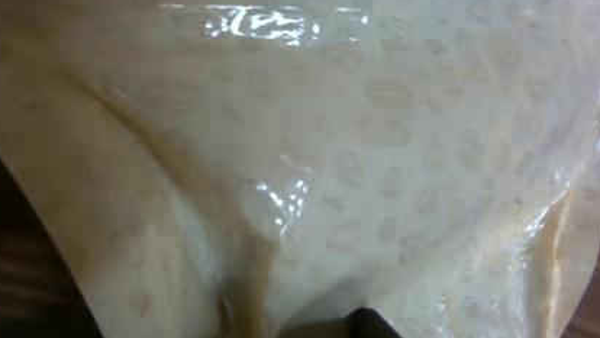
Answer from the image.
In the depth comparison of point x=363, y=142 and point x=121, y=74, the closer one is point x=121, y=74.
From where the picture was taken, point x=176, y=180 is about 8.2 cm away.
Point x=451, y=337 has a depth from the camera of 12.0 cm.
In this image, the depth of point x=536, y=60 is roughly 13.2 cm.
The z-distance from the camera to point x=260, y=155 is 8.8 cm.
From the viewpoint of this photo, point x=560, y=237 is 14.5 cm away.
